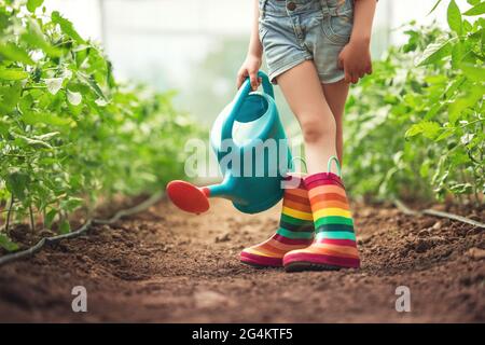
Question: What is the true length of the striped rubber boot located at (327, 228), not its size in pixels?
Answer: 0.24m

Question: How far should the jaws open to grab the striped rubber boot located at (327, 228)?
Answer: 0.08m

Question: Tell me the width of the teal watering can located at (243, 155) in the real world.
Answer: 0.19m

Question: What's the camera depth reading for the striped rubber boot located at (327, 228)?
Answer: 2.17m

